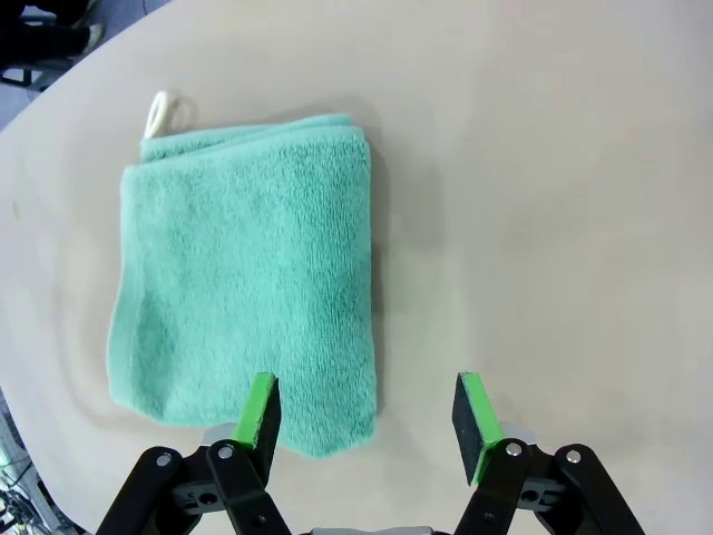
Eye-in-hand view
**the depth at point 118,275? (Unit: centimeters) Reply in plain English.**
Roughly 28.0 centimeters from the viewpoint.

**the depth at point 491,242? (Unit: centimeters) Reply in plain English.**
Roughly 19.0 centimeters from the viewpoint.

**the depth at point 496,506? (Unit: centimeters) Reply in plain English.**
Roughly 7.7 centimeters from the viewpoint.

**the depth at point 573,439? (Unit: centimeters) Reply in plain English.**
Roughly 19.7 centimeters from the viewpoint.

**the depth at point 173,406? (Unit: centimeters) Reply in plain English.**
Roughly 22.1 centimeters from the viewpoint.

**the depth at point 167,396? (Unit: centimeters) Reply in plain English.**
Roughly 22.2 centimeters from the viewpoint.

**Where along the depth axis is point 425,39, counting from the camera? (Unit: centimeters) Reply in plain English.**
I'd say 17.6 centimeters.

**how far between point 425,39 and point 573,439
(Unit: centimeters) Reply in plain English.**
About 23.2 centimeters, straight-line.

